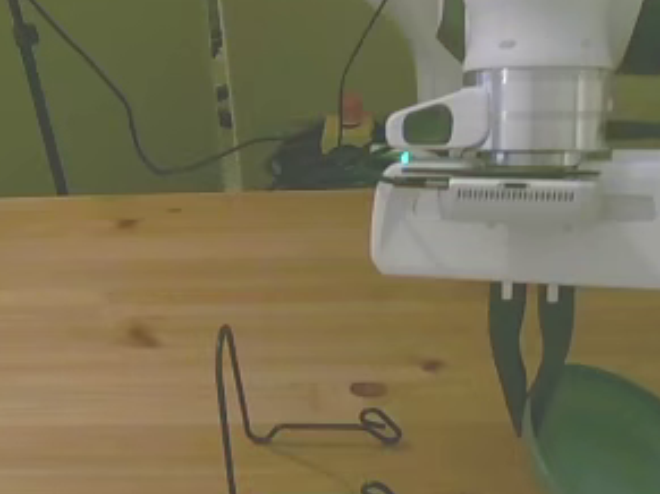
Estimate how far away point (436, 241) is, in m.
0.539
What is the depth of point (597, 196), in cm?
50.5
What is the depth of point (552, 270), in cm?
51.7
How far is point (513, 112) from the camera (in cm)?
48.7
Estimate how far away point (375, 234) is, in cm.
55.0
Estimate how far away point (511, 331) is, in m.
0.538
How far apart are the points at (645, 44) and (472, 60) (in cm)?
13.2
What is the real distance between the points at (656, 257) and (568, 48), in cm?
12.7
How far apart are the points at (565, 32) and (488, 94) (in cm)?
5.2
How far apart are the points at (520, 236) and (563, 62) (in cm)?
10.4
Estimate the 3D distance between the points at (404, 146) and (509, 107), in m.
0.067
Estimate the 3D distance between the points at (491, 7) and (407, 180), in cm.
11.1
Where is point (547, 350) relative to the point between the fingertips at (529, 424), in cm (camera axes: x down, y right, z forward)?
-4.9, 0.6, -2.2
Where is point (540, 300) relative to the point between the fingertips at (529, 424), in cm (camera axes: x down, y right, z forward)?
-8.0, 0.1, -2.5
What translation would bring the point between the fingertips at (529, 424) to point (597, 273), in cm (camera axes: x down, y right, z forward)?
-9.7, 2.9, -4.6
